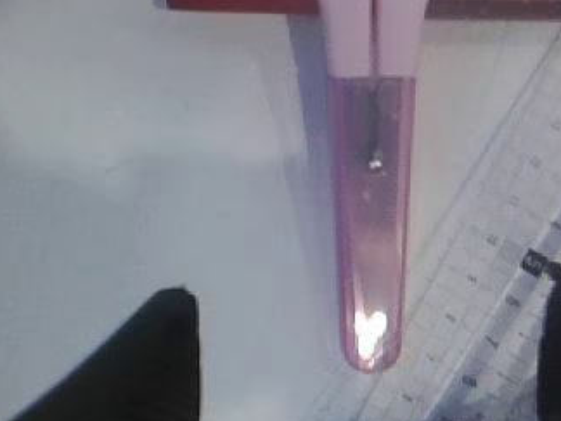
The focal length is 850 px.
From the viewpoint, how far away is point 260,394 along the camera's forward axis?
8.03 inches

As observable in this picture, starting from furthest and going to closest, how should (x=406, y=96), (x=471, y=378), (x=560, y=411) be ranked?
(x=471, y=378) → (x=406, y=96) → (x=560, y=411)

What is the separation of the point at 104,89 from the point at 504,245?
0.097 metres

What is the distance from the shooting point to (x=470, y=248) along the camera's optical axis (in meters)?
0.195

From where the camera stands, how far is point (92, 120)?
19.3cm

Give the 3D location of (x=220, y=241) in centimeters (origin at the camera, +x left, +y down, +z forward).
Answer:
(1.3, 0.7, 19.8)

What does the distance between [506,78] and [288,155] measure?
53 mm

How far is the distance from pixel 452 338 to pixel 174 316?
105 mm

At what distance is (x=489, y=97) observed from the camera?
0.630ft

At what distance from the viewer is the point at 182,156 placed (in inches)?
7.65

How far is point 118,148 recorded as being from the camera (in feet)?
0.637

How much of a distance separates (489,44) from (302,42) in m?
0.043

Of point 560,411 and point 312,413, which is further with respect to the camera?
point 312,413

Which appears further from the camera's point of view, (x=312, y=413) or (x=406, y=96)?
(x=312, y=413)

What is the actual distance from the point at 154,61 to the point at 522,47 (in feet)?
0.274

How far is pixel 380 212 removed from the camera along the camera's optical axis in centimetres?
18.6

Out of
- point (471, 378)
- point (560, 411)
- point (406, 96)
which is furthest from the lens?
point (471, 378)

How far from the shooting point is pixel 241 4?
0.583 feet

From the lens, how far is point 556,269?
19.5 centimetres

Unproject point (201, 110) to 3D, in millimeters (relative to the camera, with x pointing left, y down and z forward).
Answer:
(18, -23, 192)

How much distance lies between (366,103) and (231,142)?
34mm

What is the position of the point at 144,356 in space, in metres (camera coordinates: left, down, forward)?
(0.015, 0.016, 0.100)
